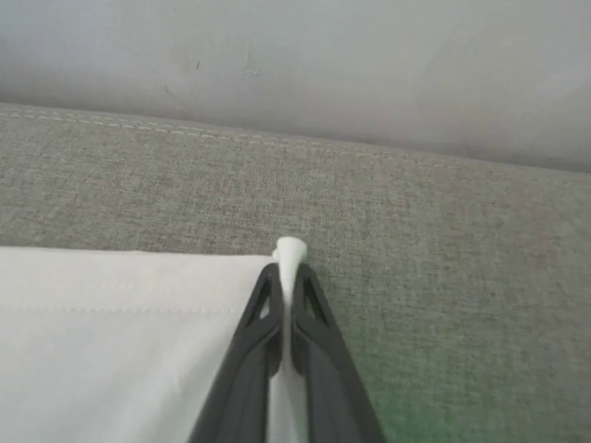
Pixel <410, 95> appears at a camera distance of 19.1 centimetres.
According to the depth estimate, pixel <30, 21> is 16.7 centimetres from the camera.
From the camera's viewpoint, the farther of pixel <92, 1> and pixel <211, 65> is pixel <211, 65>.
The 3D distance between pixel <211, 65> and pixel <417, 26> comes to 10.5 centimetres.
